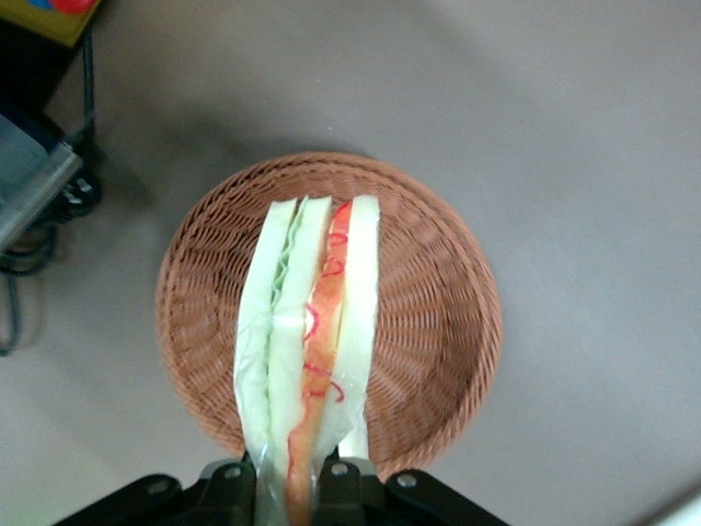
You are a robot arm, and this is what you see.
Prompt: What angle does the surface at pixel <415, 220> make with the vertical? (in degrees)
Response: 34 deg

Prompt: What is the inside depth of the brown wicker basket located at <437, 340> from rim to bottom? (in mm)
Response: 43 millimetres

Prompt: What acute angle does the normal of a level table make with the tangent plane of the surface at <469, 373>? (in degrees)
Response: 36 deg

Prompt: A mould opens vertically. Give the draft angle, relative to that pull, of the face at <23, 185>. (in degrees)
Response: 86 deg

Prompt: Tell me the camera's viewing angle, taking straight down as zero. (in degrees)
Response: 12 deg

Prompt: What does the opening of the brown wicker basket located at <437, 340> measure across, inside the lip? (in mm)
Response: 264 millimetres

